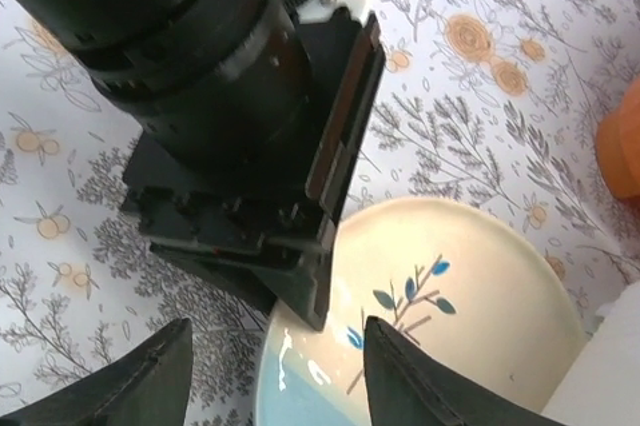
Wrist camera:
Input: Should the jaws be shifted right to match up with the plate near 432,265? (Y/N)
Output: Y
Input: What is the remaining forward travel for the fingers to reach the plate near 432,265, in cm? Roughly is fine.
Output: 10
